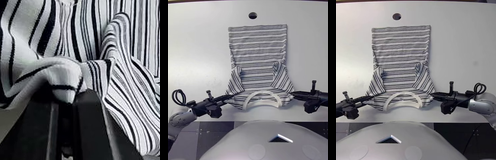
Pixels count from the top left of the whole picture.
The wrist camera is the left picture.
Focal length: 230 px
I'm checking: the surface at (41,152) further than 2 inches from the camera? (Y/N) Y
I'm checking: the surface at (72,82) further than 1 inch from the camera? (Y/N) Y
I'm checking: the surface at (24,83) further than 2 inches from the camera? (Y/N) Y
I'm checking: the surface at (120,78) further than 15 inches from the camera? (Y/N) N
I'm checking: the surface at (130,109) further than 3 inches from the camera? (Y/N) Y
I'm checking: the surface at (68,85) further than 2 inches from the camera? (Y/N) Y
